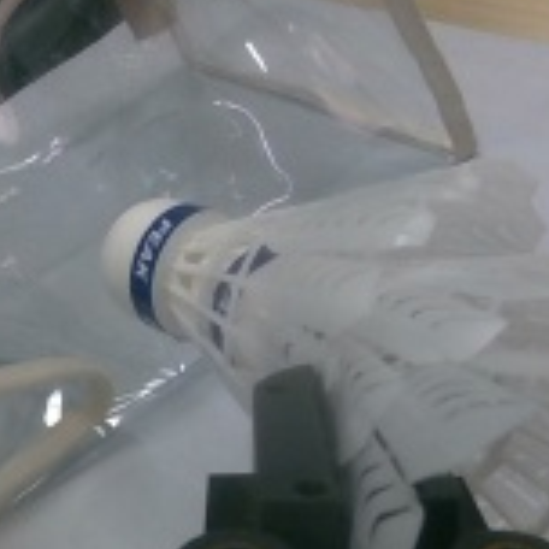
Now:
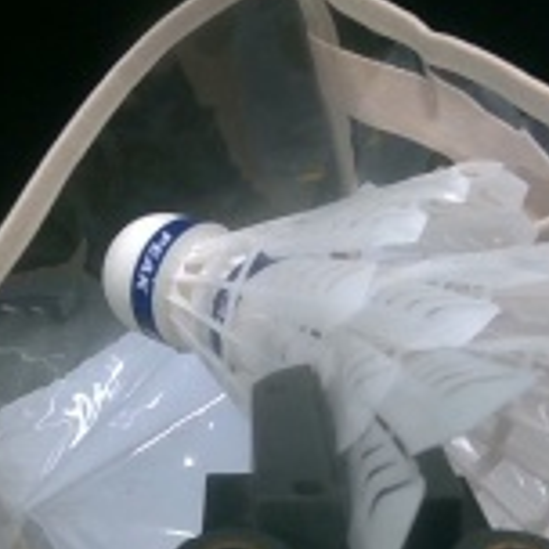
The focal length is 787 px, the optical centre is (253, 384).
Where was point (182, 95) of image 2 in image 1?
out of view
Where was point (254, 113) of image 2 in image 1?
out of view
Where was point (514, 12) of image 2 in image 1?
out of view
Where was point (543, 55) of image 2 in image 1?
out of view
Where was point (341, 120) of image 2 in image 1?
out of view
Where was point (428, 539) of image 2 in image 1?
on the gripper
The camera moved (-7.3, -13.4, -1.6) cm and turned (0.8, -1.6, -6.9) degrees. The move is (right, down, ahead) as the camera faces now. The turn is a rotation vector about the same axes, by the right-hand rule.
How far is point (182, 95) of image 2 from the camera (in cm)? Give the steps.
Match in image 1: out of view, so can't triangulate
Depth by eye ≈ 31.6 cm
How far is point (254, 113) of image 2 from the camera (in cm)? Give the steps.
Match in image 1: out of view, so can't triangulate
Depth by eye ≈ 34.2 cm
